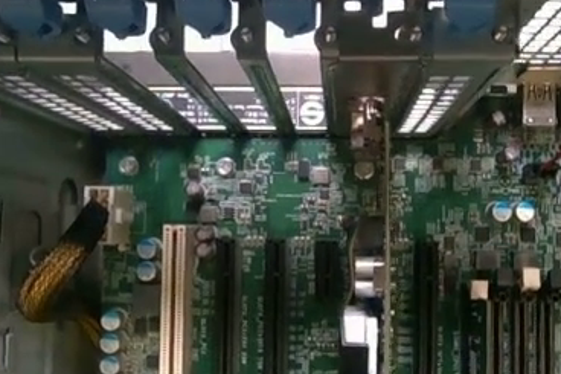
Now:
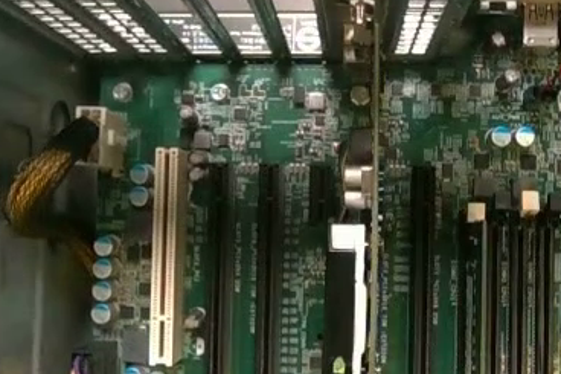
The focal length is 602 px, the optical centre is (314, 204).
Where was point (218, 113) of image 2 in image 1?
[224, 187]
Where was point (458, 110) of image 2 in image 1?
[459, 184]
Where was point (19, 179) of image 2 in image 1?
[33, 274]
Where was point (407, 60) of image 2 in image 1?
[410, 136]
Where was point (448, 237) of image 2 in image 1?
[451, 309]
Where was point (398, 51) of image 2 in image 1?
[402, 130]
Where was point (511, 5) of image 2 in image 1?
[511, 88]
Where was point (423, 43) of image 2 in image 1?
[426, 126]
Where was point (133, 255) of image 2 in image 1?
[140, 328]
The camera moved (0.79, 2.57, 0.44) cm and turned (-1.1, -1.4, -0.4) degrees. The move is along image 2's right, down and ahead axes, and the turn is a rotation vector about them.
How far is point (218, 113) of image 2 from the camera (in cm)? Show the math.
Same point in image 1: (224, 187)
Lens distortion: small
With the camera's turn undone = (224, 187) rotated by (1.1, 1.4, 0.4) degrees = (239, 175)
Parallax in y = 175 - 113 = 62 px
Pixels from centre = 175 - 204 = -29 px
Depth = (focal length × move down - pixels from centre × move ahead) / parallax = (602 × 2.57 - (-29) × 0.44) / 62 = (1547.14 - (-12.76)) / 62 = 1559.9 / 62 = 25.2 cm
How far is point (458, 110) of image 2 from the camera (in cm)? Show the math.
Same point in image 1: (459, 184)
Lens distortion: small
With the camera's turn undone = (459, 184) rotated by (1.1, 1.4, 0.4) degrees = (475, 173)
Parallax in y = 173 - 110 = 63 px
Pixels from centre = 173 - 204 = -31 px
Depth = (focal length × move down - pixels from centre × move ahead) / parallax = (602 × 2.57 - (-31) × 0.44) / 63 = (1547.14 - (-13.64)) / 63 = 1560.78 / 63 = 24.8 cm
